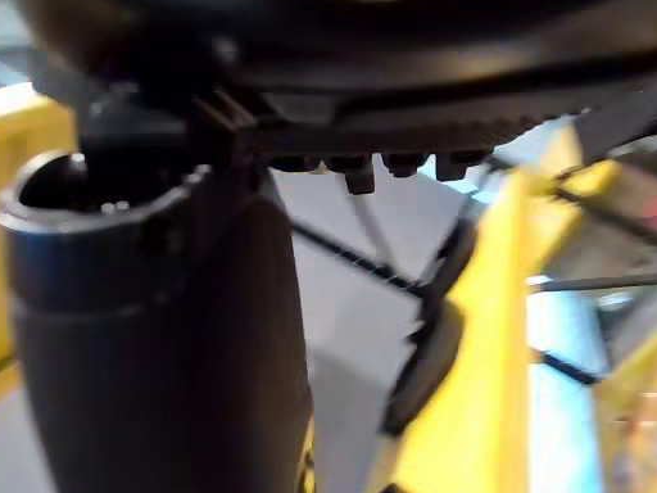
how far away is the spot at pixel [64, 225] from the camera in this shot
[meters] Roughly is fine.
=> 0.04 meters
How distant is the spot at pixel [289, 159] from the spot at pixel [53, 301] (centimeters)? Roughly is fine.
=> 6 centimeters
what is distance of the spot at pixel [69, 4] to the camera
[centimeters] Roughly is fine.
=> 5 centimeters
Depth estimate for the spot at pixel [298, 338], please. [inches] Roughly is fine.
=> 3 inches
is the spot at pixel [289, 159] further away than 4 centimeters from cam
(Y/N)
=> Y
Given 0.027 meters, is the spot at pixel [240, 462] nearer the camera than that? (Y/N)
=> N
